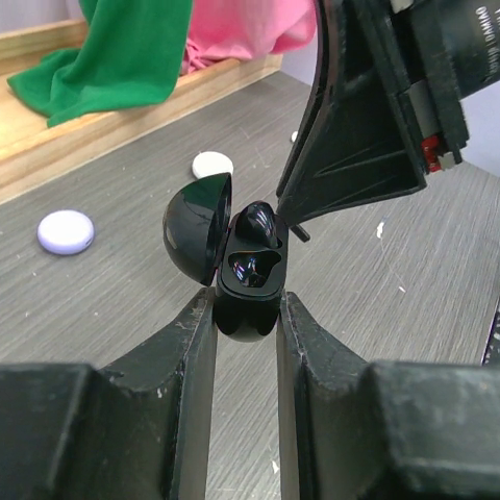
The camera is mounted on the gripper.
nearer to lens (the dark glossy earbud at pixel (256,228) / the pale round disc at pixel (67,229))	the dark glossy earbud
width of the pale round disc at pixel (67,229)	4.9cm
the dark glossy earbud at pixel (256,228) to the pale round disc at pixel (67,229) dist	30.1cm
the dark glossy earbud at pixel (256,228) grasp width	1.3cm
